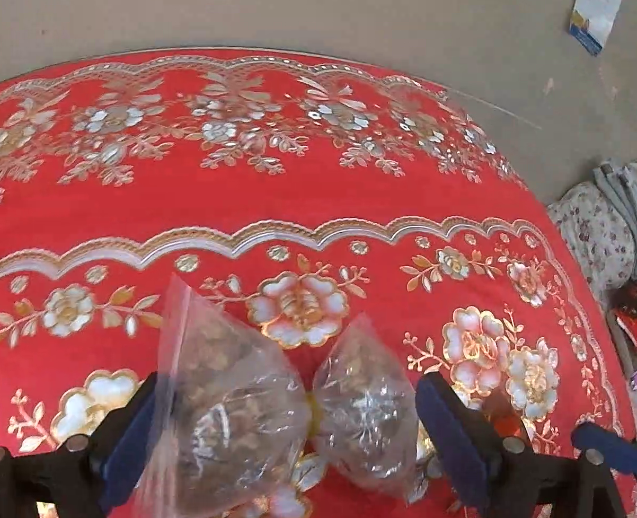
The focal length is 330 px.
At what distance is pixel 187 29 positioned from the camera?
0.30 meters

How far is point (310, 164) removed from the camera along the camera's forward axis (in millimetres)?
231

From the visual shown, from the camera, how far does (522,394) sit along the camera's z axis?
0.17m

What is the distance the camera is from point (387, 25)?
1.218 ft

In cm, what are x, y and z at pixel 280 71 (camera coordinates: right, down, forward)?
(-3.9, -21.3, 32.2)

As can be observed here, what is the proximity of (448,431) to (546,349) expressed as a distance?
0.18 metres

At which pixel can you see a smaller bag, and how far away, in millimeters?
[367,413], 113 millimeters

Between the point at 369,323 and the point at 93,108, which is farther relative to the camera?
the point at 93,108

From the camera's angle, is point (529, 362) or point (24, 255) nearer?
point (24, 255)

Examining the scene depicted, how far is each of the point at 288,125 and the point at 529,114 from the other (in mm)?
644

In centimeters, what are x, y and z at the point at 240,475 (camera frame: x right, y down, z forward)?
(-2.4, 7.0, 8.7)

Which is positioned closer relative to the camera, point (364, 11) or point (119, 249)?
point (119, 249)

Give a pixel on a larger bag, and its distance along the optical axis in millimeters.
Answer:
[224,407], 93 millimeters

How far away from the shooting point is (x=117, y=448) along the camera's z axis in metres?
0.06

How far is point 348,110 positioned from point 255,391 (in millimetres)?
283

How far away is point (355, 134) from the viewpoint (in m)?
0.27

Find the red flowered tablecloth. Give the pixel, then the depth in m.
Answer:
[192, 206], 0.179 m

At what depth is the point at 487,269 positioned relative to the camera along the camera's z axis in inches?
8.81

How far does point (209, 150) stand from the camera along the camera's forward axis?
0.21 m

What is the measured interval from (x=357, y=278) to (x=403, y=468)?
105 mm
